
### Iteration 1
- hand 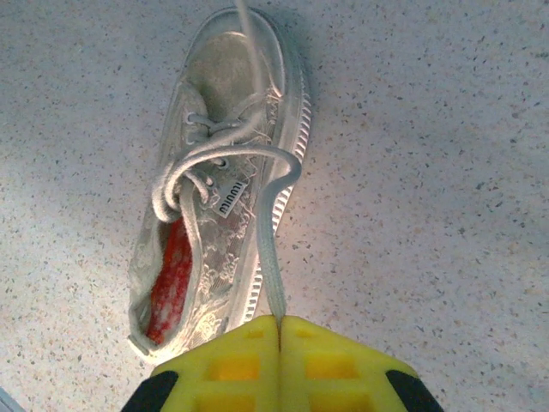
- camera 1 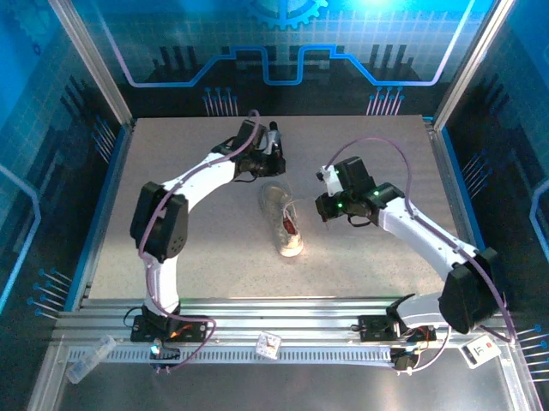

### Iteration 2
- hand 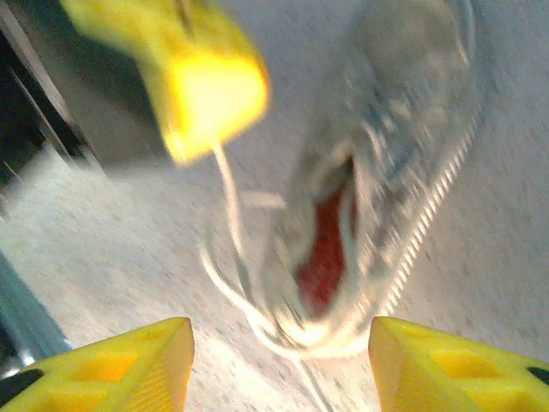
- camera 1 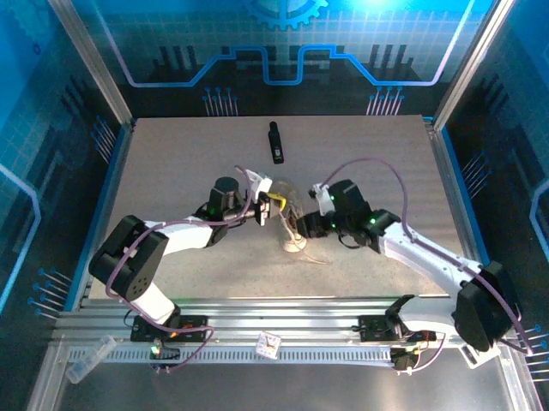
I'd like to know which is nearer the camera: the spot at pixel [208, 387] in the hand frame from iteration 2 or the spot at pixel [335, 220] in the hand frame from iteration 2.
spot at pixel [335, 220] in the hand frame from iteration 2

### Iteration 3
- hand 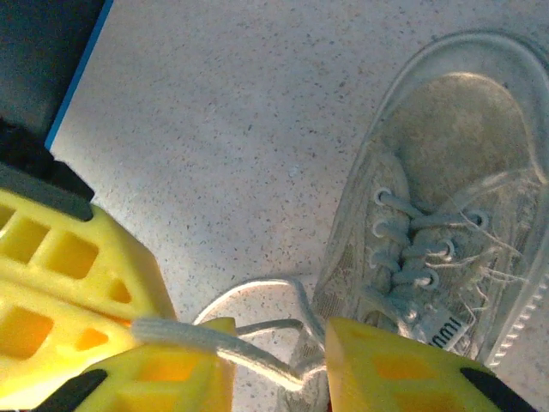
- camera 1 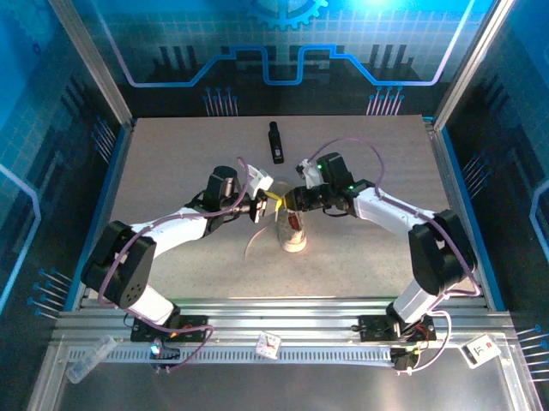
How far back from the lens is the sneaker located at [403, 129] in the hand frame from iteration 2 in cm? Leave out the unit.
18.2
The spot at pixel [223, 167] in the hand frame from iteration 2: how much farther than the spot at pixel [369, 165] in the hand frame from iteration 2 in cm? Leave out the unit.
12.9
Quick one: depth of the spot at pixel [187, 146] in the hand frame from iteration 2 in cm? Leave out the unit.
11.0
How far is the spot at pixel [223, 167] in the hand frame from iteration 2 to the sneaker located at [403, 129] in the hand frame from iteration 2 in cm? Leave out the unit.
15.5
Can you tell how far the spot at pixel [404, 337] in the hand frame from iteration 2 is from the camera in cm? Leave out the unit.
7.6
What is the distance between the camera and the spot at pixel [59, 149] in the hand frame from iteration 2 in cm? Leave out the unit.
12.7
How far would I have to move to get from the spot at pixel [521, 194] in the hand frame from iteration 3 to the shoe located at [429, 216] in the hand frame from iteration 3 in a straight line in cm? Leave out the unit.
3.4
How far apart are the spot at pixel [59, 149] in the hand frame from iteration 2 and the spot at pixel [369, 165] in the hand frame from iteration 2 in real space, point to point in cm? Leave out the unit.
13.0
